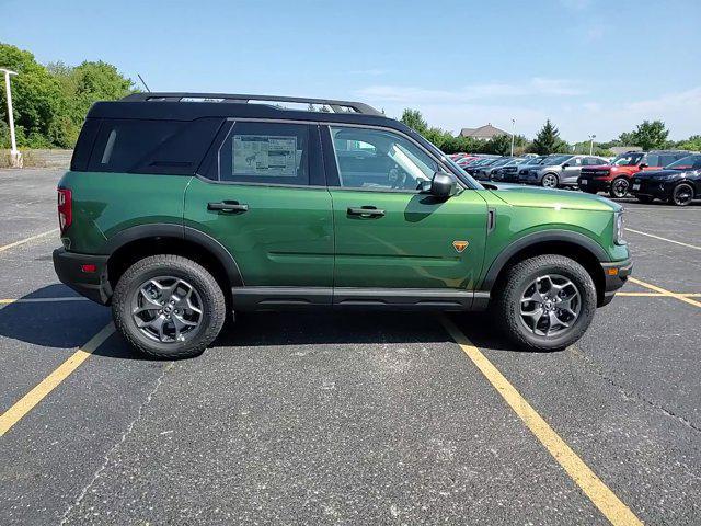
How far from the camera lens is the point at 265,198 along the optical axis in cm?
379

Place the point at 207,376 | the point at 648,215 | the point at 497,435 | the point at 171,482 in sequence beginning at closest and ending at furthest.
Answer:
1. the point at 171,482
2. the point at 497,435
3. the point at 207,376
4. the point at 648,215

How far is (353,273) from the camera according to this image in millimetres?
3934

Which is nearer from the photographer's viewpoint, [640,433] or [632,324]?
[640,433]

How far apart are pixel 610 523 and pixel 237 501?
5.48 feet

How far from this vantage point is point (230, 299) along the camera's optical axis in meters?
4.08

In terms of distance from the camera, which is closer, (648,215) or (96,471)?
(96,471)

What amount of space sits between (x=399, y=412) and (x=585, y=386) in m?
1.41

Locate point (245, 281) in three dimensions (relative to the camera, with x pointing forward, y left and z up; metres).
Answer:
(3.91, 0.79, -0.14)

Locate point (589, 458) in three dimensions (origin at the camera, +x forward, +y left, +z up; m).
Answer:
(2.77, -1.28, -1.04)

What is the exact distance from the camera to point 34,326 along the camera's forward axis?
464 cm

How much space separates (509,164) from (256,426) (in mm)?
26137

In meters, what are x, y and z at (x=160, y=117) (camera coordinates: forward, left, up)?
(3.85, 1.41, 1.08)

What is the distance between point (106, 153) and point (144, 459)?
2253mm

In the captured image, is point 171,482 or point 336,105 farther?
point 336,105

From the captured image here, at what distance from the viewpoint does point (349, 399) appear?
3383 millimetres

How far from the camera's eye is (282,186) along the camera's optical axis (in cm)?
385

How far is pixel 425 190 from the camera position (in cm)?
390

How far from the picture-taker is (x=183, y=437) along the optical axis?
2902 millimetres

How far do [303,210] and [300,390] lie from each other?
1.28 m

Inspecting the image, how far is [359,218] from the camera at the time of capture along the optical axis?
12.6 feet

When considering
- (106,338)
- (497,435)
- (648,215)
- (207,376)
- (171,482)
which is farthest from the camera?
(648,215)

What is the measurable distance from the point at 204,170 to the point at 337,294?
1.36m
